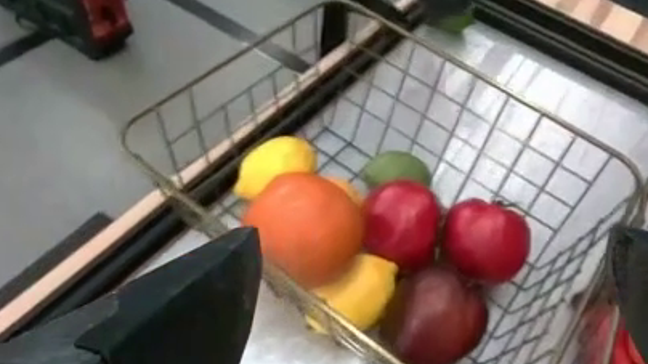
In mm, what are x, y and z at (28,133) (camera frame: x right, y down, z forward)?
(-839, -140, 1584)

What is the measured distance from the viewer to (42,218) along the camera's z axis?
1430 mm

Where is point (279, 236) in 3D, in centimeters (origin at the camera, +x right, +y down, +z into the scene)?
(-2.6, 3.3, 32.8)

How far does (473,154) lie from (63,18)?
5.241ft

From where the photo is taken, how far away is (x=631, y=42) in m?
0.619

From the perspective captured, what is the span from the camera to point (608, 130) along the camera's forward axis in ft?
1.743

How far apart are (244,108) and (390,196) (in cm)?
134.6

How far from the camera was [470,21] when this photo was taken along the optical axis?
614 millimetres

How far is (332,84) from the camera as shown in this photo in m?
0.527

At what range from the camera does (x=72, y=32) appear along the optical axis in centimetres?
171.7

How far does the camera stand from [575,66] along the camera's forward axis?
59.0 cm

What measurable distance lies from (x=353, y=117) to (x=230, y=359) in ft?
1.427

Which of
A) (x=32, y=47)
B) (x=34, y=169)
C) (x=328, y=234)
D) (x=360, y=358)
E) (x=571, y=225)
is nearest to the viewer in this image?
(x=328, y=234)

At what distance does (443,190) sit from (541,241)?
9.8 centimetres

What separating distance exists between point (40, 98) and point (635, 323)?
183.6 centimetres

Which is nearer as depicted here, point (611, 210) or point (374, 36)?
point (611, 210)

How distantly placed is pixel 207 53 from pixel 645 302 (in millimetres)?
1849

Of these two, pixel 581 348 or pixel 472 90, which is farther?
pixel 472 90

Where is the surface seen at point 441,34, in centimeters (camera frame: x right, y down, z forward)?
(14.3, -17.8, 60.9)

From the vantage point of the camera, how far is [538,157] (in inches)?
19.69

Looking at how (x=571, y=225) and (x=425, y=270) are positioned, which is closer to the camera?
(x=425, y=270)

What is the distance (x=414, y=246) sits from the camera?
0.372m

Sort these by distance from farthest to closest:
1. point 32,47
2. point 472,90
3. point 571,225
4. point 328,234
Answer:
point 32,47, point 472,90, point 571,225, point 328,234
